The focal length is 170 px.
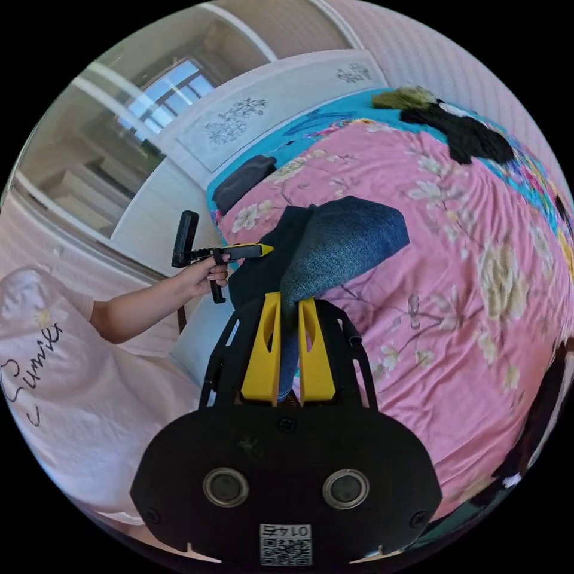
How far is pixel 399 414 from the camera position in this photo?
0.600 feet

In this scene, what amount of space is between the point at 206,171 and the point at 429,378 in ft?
4.310

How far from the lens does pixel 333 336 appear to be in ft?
0.271

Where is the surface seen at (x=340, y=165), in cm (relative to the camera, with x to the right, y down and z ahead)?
(16.3, -40.0, 42.2)

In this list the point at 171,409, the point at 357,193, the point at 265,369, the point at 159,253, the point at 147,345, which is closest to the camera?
the point at 265,369

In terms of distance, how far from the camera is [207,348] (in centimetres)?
36.9

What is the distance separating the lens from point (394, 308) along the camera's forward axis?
0.250 meters

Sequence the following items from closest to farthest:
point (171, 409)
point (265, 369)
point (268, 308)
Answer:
point (265, 369)
point (268, 308)
point (171, 409)

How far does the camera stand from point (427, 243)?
0.843ft

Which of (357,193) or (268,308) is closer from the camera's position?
(268,308)

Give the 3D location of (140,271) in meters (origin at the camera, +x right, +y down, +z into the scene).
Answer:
(-1.335, -0.192, 1.141)

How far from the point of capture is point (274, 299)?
0.357ft

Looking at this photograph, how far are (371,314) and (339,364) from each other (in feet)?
0.734

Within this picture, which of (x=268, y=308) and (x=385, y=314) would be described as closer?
(x=268, y=308)

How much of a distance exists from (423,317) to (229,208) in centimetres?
72.3

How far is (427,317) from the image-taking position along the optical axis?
0.726ft

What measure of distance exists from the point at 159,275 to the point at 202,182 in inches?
39.39

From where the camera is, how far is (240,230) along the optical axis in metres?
0.523

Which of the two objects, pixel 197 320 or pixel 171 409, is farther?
pixel 197 320

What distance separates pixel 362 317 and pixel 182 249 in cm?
35.2

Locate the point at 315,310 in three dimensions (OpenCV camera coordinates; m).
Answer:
(0.016, 0.010, 0.100)

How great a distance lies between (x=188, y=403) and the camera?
9.11 inches

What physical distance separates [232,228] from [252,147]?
711 mm
